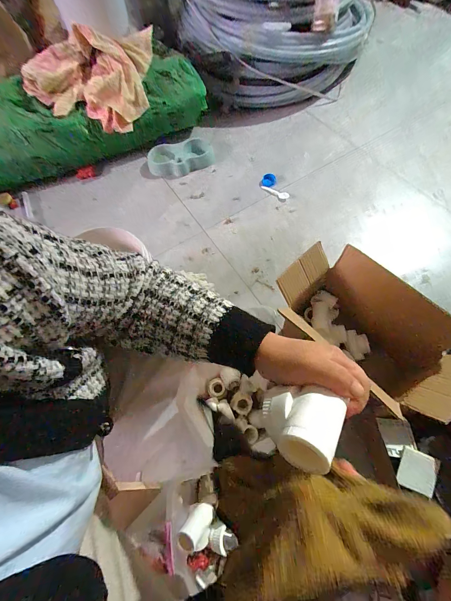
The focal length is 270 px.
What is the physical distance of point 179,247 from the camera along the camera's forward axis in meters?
1.045

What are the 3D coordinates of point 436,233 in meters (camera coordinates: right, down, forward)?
(0.804, -0.254, 1.031)

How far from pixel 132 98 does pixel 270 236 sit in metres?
0.778

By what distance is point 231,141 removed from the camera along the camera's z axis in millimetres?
1239

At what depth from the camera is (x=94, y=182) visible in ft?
3.880

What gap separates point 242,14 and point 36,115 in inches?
36.48

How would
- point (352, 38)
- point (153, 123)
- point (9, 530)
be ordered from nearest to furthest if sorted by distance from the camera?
point (9, 530)
point (153, 123)
point (352, 38)

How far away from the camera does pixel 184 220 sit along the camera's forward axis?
1.086 meters

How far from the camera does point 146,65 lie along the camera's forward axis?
1050 mm

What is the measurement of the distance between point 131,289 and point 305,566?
0.273m

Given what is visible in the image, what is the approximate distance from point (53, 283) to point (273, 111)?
1743 millimetres

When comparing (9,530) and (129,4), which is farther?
(129,4)

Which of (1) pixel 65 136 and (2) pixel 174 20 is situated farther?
(2) pixel 174 20

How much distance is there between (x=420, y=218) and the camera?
1072 mm

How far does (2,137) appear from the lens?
1048 millimetres

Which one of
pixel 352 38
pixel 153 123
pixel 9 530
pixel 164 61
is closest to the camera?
pixel 9 530

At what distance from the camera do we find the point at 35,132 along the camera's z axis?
103.8cm

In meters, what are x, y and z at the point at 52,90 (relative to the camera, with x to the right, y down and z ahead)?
(-0.646, -0.785, 1.008)

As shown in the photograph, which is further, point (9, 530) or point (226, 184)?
point (226, 184)

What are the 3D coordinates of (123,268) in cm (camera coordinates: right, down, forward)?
(-11.7, -3.6, 31.0)

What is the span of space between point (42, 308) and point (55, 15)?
1835 mm

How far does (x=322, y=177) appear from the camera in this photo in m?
1.196

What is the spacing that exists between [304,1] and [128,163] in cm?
106.8
